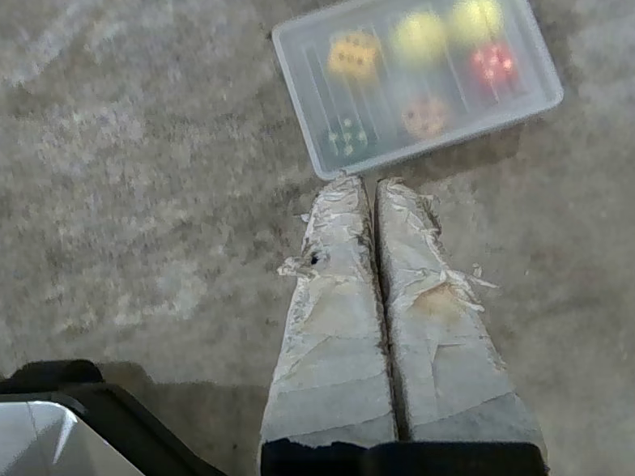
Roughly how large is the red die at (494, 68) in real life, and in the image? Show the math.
Actual size ≈ 4.6 cm
Edges: (486, 45), (500, 83)
Size in pixels = √((500 − 486)² + (83 − 45)²) = 40 px
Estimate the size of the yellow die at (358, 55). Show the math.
Actual size ≈ 5.5 cm
Edges: (330, 51), (377, 59)
Size in pixels = √((377 − 330)² + (59 − 51)²) = 48 px
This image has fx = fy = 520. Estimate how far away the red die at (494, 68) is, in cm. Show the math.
Distance from the camera = focal length × actual size ÷ size in pixels = 520 × 4.6 ÷ 40 = 59.8 cm
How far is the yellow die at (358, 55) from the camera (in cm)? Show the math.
Distance from the camera = focal length × actual size ÷ size in pixels = 520 × 5.5 ÷ 48 = 59.6 cm
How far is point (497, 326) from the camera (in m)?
0.605
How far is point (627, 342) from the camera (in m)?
0.594
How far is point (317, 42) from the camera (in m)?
0.596
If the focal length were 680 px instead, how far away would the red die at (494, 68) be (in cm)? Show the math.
Distance from the camera = focal length × actual size ÷ size in pixels = 680 × 4.6 ÷ 40 = 78.2 cm
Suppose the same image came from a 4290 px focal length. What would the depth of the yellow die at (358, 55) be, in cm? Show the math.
Distance from the camera = focal length × actual size ÷ size in pixels = 4290 × 5.5 ÷ 48 = 491.6 cm
